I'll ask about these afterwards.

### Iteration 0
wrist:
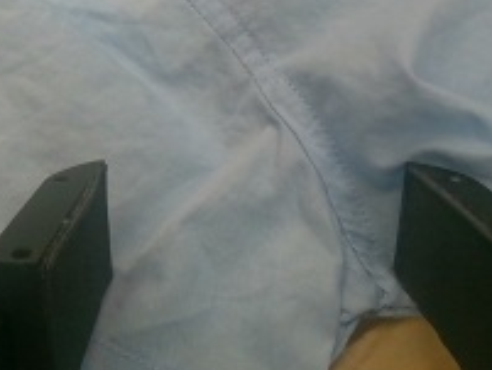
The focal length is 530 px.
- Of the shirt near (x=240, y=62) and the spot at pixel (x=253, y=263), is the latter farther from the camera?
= no
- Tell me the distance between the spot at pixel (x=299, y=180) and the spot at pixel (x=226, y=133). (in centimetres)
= 1.9
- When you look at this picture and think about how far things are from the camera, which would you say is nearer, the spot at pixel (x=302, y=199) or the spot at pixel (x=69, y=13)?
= spot at pixel (x=302, y=199)

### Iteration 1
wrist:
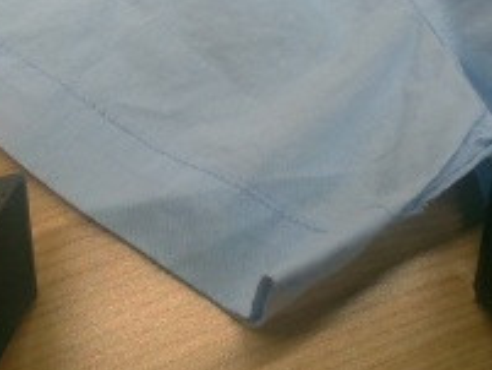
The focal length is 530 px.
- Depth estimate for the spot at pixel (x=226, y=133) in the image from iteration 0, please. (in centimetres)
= 11.2
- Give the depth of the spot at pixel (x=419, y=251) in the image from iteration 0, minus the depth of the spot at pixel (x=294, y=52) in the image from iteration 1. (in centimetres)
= -2.6
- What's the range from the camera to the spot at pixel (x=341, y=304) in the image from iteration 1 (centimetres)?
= 10.0
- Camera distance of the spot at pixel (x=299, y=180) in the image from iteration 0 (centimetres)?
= 10.6
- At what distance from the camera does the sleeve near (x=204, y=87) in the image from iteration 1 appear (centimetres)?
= 11.8
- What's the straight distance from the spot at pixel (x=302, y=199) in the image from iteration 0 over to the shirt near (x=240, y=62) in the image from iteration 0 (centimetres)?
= 3.6
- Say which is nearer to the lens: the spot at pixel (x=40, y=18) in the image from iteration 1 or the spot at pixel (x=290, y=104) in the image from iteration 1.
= spot at pixel (x=290, y=104) in the image from iteration 1
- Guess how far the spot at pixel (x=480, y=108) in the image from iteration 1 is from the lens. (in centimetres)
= 9.8
